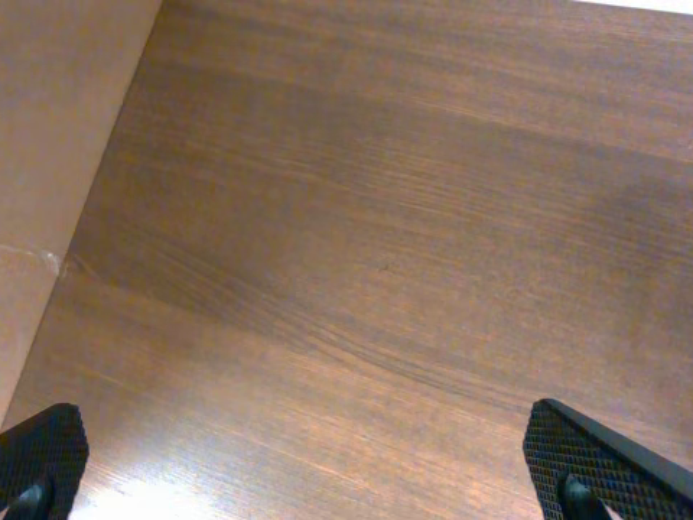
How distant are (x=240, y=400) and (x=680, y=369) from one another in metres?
0.399

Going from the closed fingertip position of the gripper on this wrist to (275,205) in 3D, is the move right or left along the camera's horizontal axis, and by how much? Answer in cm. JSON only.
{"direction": "left", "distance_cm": 6.9}

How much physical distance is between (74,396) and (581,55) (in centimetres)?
64.1

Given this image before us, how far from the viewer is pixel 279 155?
50.9 centimetres

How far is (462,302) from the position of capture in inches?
17.95

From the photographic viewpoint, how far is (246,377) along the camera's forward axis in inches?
18.51

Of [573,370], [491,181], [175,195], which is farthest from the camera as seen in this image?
[175,195]

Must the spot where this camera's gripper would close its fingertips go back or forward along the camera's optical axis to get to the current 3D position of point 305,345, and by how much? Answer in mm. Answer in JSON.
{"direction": "forward", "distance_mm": 373}

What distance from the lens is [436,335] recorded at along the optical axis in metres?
0.454

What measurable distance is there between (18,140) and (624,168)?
0.577 metres

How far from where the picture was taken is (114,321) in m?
0.500

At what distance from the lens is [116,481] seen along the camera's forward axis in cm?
46.9

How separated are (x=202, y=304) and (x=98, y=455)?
19.6 centimetres

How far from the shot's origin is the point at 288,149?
0.509 metres

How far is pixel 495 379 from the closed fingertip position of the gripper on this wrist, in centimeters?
38.1

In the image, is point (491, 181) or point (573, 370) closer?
point (573, 370)

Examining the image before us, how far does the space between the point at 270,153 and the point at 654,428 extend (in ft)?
1.450

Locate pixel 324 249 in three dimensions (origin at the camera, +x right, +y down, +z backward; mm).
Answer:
(-24, -11, -483)

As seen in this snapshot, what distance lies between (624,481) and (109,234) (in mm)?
551

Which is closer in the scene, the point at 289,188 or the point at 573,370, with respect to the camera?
the point at 573,370

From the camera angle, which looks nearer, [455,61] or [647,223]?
[647,223]

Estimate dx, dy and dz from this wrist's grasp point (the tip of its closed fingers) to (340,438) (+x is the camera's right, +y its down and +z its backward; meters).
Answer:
(0.002, 0.136, -0.353)

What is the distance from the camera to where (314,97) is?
516 mm

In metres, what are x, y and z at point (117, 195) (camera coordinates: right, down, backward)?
(-0.268, -0.075, -0.527)

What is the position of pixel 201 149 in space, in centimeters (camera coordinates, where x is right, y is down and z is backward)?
(-16.6, -12.6, -52.4)

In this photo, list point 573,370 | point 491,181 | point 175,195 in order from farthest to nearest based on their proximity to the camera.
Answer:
1. point 175,195
2. point 491,181
3. point 573,370

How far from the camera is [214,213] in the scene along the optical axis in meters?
0.507
